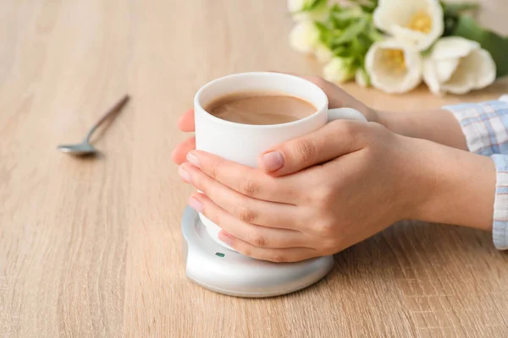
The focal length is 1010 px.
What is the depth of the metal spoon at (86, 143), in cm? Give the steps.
Opposite edges: (58, 149), (129, 95)
Actual size parallel to the image plane ≈ 7.1 cm
Apparent size = √((129 - 58)² + (149 - 95)²) = 89 px
Depth = focal length · actual size / apparent size = 1010 · 7.1 / 89 = 80.6 cm
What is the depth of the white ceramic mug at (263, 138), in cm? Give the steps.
Opposite edges: (215, 242), (356, 110)
Actual size parallel to the image plane ≈ 12.2 cm
Apparent size = √((356 - 215)² + (242 - 110)²) = 193 px
Depth = focal length · actual size / apparent size = 1010 · 12.2 / 193 = 63.8 cm
